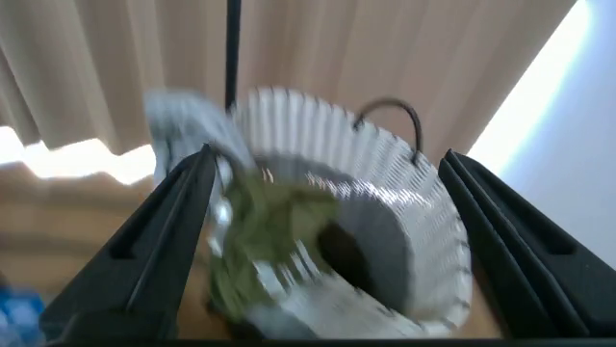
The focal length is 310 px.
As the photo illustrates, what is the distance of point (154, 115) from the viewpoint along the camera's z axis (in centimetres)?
40.5

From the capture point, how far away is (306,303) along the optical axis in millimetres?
347

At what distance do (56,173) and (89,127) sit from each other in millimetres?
157

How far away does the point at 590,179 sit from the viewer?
697mm

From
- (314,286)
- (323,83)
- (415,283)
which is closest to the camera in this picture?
(314,286)

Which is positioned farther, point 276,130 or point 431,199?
point 276,130

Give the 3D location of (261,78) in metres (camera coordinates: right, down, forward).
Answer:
(-0.123, -0.264, 0.885)

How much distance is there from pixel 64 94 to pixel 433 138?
1.075m

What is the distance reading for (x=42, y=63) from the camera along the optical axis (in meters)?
0.753

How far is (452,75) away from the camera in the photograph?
2.926ft

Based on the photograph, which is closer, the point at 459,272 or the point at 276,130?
the point at 459,272

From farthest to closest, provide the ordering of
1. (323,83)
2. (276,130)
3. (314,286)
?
(323,83)
(276,130)
(314,286)

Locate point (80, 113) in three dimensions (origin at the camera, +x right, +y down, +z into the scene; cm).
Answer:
(-62.2, -16.4, 86.6)

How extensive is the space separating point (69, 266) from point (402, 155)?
777 mm

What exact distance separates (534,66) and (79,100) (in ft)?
3.952

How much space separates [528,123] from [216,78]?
85.1 cm

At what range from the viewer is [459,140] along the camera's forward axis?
3.334 ft

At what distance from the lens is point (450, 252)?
0.440 m

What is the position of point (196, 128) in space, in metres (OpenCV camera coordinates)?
(-0.139, -0.056, 0.404)

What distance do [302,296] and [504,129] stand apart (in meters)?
0.835

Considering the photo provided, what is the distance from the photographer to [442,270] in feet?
1.460

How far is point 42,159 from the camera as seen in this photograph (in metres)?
0.908

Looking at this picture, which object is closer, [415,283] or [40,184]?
[415,283]
